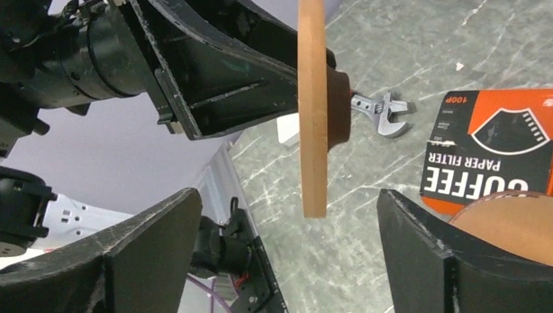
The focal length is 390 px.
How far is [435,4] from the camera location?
574 millimetres

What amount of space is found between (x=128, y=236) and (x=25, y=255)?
0.507m

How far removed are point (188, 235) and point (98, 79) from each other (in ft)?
0.500

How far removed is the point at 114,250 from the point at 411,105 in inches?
20.66

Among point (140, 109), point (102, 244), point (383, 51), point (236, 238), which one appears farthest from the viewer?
point (140, 109)

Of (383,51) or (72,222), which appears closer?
(72,222)

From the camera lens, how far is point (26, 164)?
791mm

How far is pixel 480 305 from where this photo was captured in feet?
0.209

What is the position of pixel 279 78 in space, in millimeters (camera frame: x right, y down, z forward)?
(2, -45, 222)

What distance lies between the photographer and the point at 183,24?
7.84 inches

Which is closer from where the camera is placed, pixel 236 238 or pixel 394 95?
pixel 394 95

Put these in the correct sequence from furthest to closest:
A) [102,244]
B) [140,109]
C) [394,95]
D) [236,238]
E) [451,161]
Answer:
[140,109] → [236,238] → [394,95] → [451,161] → [102,244]

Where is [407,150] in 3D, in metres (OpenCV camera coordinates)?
(0.183, -0.009, 0.534)

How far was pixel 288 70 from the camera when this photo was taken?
0.220 metres

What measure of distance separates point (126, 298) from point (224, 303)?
678 mm

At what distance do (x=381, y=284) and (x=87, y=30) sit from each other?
43.4cm

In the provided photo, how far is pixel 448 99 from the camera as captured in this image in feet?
1.461

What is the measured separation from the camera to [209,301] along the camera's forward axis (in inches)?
30.22

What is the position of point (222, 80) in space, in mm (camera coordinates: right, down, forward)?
(-30, -44, 227)

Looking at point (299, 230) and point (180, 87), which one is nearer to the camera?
point (180, 87)

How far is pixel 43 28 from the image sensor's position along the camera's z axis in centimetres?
24.0

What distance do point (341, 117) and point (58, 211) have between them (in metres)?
0.447

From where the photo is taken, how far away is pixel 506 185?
368 mm
